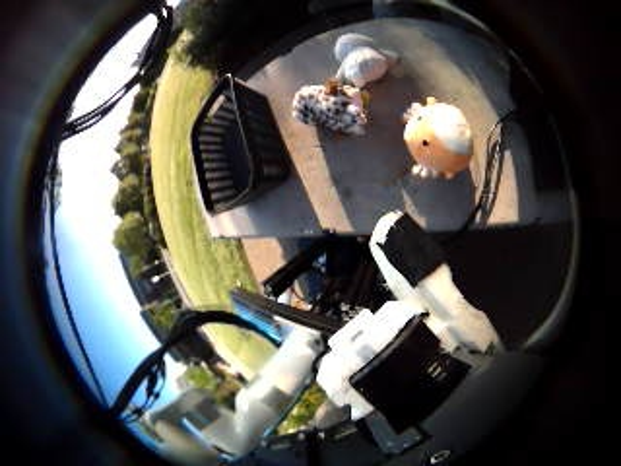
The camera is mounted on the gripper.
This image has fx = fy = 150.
Between the point at x=181, y=164 and the point at x=245, y=259, the nearer to the camera turns out to be the point at x=245, y=259.
From the viewpoint of this photo, the point at x=332, y=144 is 31.0 cm away.
From where the picture was taken, the point at x=200, y=272 is about 312.2 cm away.
From the point at x=181, y=164 to the point at x=332, y=144 it is 337.3 cm.
